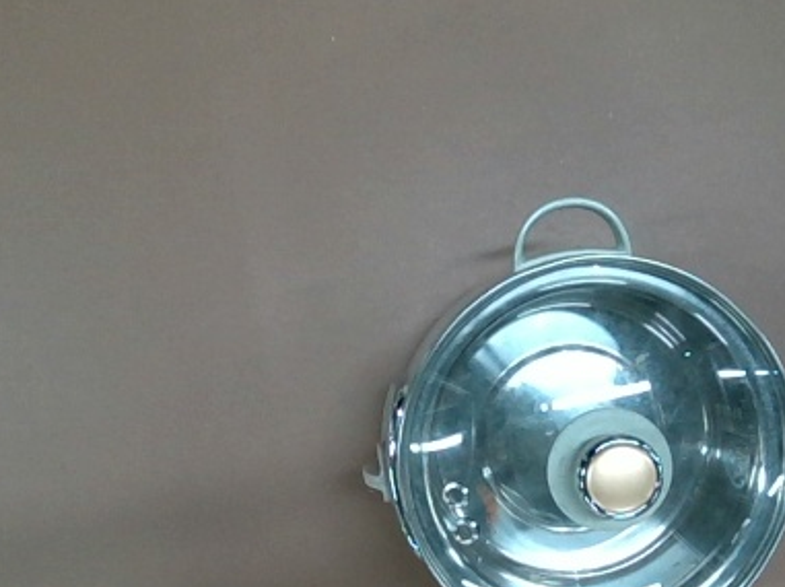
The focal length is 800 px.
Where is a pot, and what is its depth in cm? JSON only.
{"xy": [588, 454], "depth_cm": 42.4}
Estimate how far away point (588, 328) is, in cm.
56.2
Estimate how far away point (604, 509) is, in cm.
42.1
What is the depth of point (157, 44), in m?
0.55
